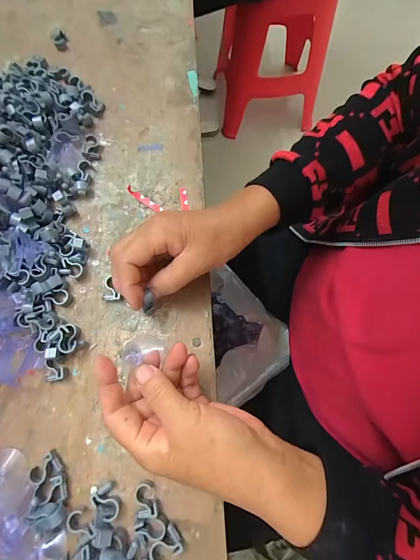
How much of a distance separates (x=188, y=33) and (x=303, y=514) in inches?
20.58

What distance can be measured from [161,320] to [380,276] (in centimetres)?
20.2

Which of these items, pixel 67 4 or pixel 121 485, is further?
pixel 67 4

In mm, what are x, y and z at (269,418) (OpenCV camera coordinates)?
(90, 209, 442)

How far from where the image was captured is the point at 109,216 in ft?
1.044

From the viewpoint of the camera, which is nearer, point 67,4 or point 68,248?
point 68,248

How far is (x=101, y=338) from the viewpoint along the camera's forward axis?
282 mm

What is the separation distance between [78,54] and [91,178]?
0.191 m

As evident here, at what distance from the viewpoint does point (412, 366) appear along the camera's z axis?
22.6 centimetres

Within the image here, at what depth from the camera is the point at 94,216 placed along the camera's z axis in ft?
1.042

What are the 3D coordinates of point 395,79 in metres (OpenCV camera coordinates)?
(0.166, -0.179, 0.261)

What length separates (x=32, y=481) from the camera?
0.241 metres

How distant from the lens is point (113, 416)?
8.01 inches

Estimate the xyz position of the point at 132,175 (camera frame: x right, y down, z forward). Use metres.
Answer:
(-0.088, -0.118, 0.331)

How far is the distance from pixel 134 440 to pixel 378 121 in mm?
330

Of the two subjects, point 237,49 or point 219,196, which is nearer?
point 237,49

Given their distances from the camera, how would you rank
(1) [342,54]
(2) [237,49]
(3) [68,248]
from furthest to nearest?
(1) [342,54], (2) [237,49], (3) [68,248]

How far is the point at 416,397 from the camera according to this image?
22.2cm

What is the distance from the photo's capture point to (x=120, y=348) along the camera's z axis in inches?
10.96

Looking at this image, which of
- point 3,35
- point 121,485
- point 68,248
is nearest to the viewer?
point 121,485

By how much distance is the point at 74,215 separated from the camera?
31.5 cm

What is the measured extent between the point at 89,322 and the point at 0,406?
107 mm

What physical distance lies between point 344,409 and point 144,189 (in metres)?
0.312
